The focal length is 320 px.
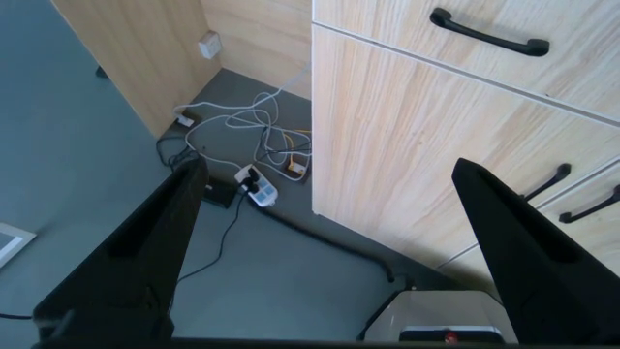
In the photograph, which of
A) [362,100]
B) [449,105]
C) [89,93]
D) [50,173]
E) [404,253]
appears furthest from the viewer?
[89,93]

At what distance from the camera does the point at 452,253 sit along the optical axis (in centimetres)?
81.0

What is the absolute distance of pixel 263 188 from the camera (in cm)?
107.0

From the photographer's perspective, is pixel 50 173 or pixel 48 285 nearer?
pixel 48 285

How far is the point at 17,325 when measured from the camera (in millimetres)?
905

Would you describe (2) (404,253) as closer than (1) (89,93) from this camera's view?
Yes

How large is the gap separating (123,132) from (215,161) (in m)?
0.38

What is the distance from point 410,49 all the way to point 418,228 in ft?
1.61

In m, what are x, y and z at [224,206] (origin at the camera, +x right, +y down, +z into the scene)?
(-0.282, 0.091, 1.054)

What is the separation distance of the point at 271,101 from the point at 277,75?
100 millimetres

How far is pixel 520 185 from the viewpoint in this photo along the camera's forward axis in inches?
20.39

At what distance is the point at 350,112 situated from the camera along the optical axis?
564 millimetres

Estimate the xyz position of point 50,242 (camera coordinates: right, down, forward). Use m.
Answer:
(-0.815, 0.203, 1.009)

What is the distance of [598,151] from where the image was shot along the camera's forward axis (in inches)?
16.20

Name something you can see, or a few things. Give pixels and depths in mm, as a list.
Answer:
- drawer fronts (417, 166): 599 mm

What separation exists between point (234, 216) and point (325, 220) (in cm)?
29.4

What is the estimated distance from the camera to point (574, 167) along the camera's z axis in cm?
44.5

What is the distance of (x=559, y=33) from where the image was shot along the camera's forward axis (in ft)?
1.07
